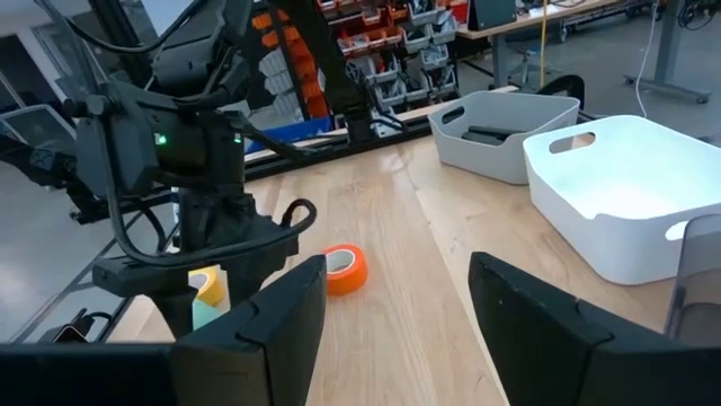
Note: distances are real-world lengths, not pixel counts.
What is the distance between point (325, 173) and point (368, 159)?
9.0cm

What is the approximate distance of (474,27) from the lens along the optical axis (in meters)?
2.10

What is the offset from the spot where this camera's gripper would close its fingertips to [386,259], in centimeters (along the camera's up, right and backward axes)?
(-4.9, 2.1, -33.2)

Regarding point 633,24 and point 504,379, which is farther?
point 633,24

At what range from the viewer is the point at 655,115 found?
7.921 feet

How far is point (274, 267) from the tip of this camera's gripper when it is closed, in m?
0.22

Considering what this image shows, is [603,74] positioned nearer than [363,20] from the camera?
No

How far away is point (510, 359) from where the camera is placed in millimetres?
82

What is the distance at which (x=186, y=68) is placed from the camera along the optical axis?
0.969 feet

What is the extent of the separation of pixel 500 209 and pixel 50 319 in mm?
2467

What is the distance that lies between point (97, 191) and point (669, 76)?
362.4 centimetres

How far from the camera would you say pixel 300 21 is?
0.54 metres

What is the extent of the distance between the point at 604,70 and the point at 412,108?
7.483 feet

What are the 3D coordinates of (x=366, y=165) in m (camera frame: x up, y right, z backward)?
(0.073, 0.011, -0.692)

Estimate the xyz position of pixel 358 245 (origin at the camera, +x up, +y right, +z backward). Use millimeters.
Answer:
(-55, -3, -482)

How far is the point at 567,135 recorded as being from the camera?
0.44 metres

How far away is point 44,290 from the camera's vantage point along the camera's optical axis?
2242 mm

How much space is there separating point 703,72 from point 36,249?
5355 millimetres

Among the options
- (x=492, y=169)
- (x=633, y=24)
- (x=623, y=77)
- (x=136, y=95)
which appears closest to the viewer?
(x=136, y=95)

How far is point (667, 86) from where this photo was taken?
2.63 m

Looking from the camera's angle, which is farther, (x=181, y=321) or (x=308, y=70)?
(x=308, y=70)

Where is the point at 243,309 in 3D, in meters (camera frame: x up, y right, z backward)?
(-0.020, -0.023, -0.070)

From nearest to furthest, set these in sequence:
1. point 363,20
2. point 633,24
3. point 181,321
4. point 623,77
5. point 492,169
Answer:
point 181,321 → point 492,169 → point 363,20 → point 623,77 → point 633,24

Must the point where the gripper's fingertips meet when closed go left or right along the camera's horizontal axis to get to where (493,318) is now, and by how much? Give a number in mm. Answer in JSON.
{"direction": "right", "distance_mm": 22}

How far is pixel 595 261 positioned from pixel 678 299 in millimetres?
67

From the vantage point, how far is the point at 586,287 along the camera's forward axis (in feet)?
1.11

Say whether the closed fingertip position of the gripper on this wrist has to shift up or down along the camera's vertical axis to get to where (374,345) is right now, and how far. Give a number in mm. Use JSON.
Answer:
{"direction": "down", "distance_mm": 114}
